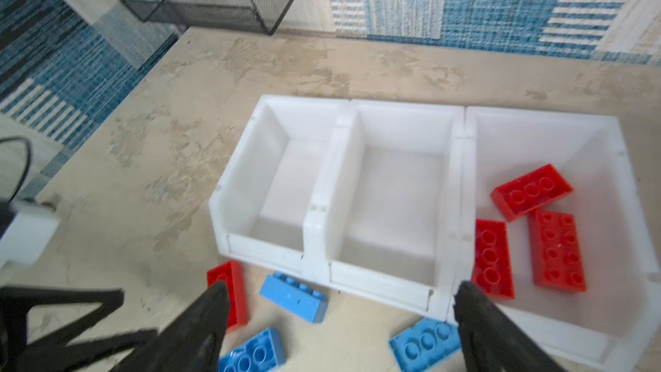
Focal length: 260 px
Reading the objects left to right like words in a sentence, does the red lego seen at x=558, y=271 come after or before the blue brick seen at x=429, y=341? after
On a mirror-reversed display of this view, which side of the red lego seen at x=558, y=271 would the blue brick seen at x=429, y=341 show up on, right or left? right
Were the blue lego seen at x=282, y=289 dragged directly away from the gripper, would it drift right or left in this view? left
